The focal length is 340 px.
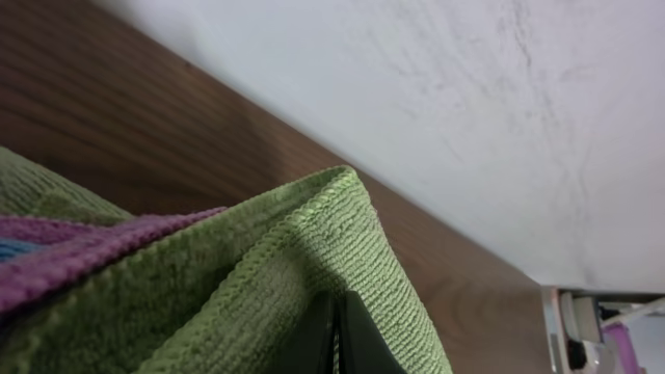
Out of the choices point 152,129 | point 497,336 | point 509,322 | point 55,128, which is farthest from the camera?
point 509,322

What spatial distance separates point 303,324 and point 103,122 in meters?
0.128

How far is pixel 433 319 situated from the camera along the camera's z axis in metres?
0.368

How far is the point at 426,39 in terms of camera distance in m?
0.215

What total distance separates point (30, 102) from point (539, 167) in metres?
0.421

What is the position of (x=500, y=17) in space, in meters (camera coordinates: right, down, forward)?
(0.098, -0.101, 0.198)

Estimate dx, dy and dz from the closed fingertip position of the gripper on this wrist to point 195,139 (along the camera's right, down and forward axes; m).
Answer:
(-0.072, -0.059, 0.081)

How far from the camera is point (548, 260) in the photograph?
807mm

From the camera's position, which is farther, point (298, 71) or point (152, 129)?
point (298, 71)

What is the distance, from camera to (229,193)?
18.7 centimetres

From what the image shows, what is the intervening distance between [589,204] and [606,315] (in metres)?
1.244

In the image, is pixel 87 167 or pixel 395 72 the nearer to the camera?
pixel 87 167

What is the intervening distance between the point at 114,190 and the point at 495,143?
31.5 cm

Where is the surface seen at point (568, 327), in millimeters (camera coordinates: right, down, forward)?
(877, 525, 1253)

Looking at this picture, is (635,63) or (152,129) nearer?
(152,129)

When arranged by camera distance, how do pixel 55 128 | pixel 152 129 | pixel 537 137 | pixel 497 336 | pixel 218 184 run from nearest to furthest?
1. pixel 55 128
2. pixel 152 129
3. pixel 218 184
4. pixel 537 137
5. pixel 497 336

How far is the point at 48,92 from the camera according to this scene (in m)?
0.128

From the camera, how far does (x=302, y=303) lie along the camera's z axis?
9.0 cm

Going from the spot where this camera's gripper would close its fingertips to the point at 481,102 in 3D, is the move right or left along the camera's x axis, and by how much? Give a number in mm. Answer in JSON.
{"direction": "right", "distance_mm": 119}

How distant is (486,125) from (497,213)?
25.9 centimetres

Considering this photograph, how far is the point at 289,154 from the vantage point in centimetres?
23.1

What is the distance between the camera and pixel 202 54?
0.191 m

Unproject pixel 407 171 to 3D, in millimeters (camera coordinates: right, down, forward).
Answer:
(82, -18, 382)

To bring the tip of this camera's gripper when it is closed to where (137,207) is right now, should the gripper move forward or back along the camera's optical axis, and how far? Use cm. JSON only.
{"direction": "forward", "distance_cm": 5.2}

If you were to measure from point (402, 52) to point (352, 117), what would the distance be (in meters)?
0.081

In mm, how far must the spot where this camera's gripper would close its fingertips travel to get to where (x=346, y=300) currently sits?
13

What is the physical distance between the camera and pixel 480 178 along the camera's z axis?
0.398m
